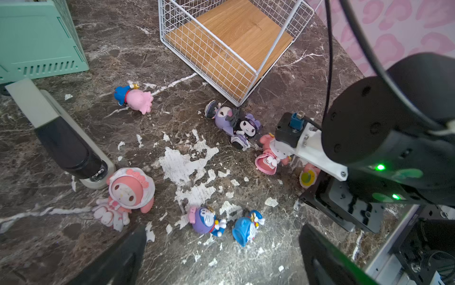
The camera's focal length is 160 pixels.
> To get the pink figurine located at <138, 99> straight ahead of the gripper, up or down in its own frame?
It's up in the gripper's frame.
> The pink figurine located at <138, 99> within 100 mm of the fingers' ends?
No.
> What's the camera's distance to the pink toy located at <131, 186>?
Somewhere near 178 mm.
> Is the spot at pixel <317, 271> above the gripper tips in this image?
No.
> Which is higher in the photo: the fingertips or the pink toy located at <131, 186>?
The pink toy located at <131, 186> is higher in the photo.
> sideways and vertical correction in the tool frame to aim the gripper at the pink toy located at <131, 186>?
Move the gripper 101 mm to the left and 34 mm down.
